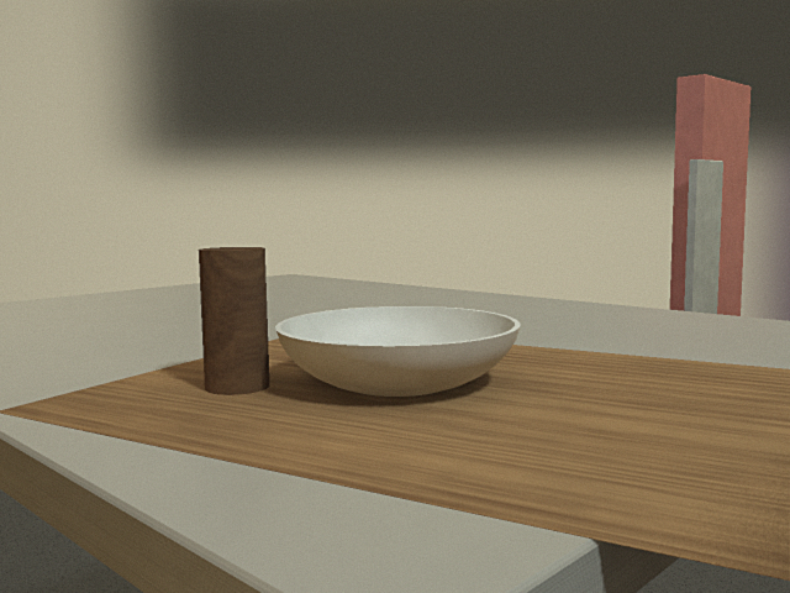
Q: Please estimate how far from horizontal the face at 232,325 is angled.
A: about 90°
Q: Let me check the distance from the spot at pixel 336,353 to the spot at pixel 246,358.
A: about 6.6 centimetres
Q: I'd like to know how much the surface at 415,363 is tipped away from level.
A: about 62°
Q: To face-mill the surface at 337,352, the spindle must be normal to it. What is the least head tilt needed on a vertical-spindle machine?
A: about 73°
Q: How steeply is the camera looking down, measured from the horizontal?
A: about 7°
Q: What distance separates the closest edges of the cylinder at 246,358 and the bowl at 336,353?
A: about 0.5 centimetres
